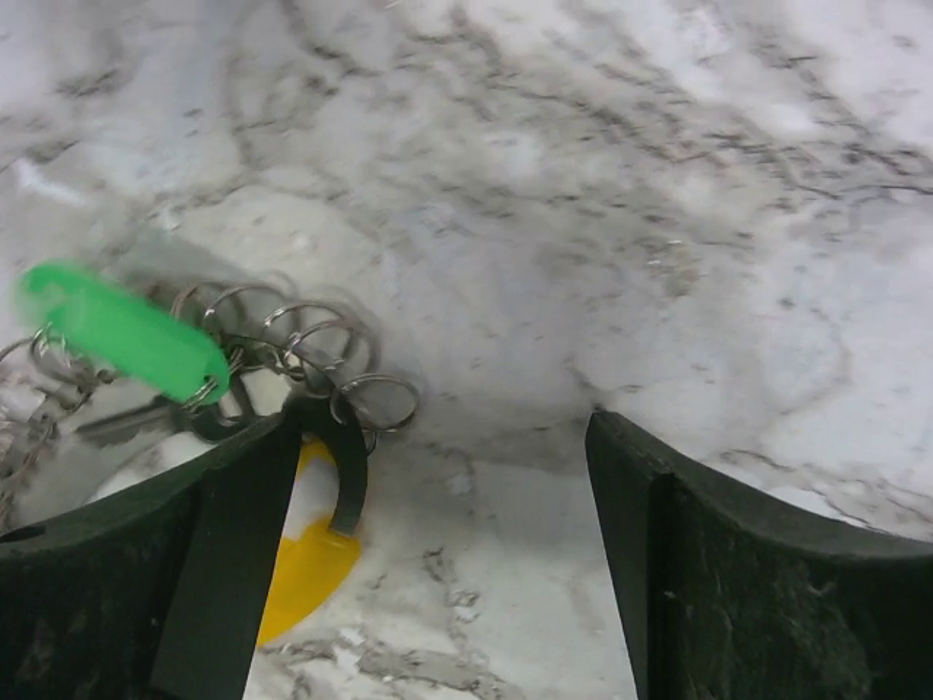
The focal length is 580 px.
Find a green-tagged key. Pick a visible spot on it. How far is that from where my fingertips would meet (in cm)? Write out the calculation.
Where the fingertips would meet: at (442, 423), depth: about 14.9 cm
Green-tagged key: at (118, 328), depth: about 12.6 cm
Forward = object depth - fingertip depth = 12.6 - 14.9 = -2.3 cm
Right of the fingertips: about -7.1 cm
Down from the fingertips: about -2.4 cm
Distance = sqrt(forward^2 + right^2 + down^2) = sqrt((-2.3)^2 + (-7.1)^2 + (-2.4)^2) = 7.8 cm
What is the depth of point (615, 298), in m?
0.14
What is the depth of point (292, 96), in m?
0.13
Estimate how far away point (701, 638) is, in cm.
8.2
